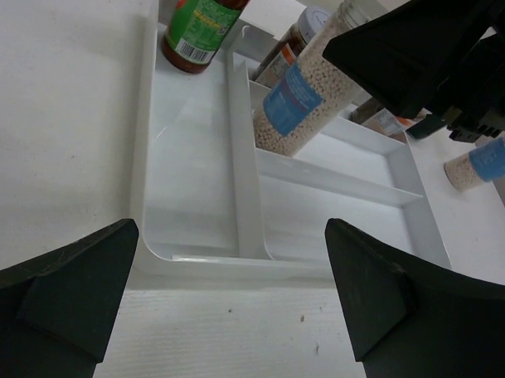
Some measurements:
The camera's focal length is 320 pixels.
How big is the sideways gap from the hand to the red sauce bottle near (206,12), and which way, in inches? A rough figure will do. left 1 in
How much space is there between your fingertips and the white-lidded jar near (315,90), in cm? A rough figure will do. 15 cm
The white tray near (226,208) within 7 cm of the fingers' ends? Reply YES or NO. NO
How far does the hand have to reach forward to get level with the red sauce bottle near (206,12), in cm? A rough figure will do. 20 cm
